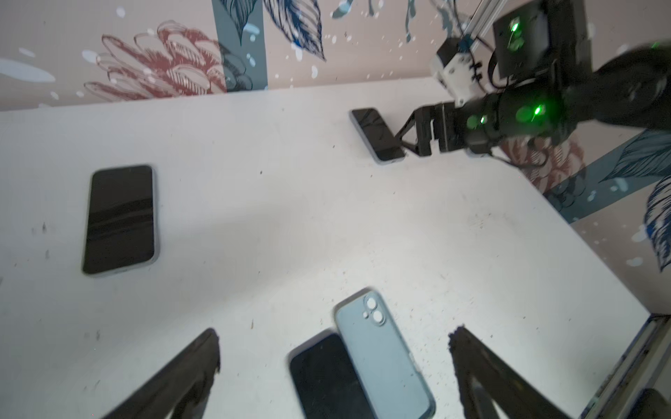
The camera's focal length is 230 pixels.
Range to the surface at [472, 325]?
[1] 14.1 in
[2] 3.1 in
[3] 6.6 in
1
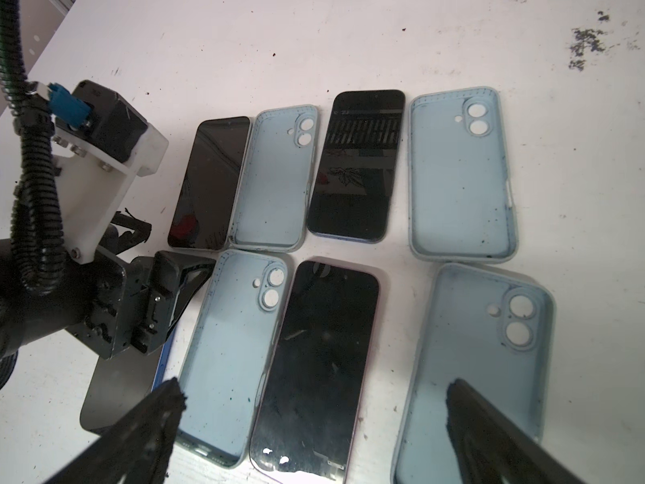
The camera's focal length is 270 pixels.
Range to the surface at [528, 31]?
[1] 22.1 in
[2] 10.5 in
2
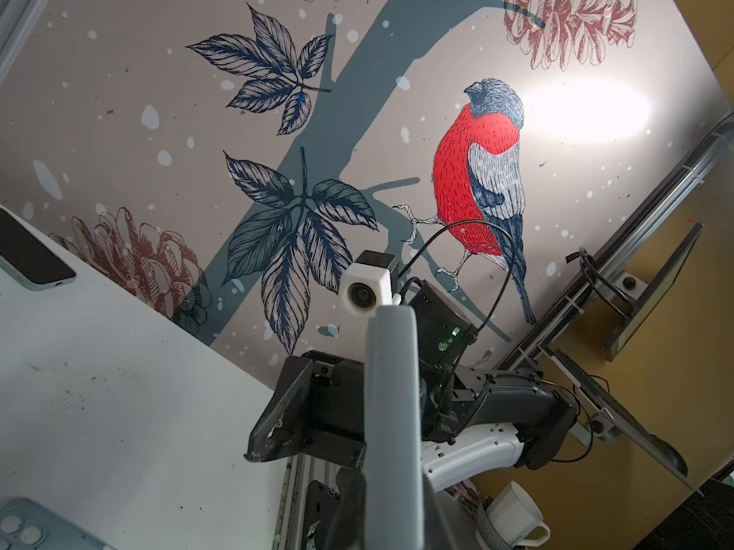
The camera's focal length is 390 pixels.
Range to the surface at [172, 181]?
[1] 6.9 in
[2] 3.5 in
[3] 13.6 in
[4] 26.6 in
4
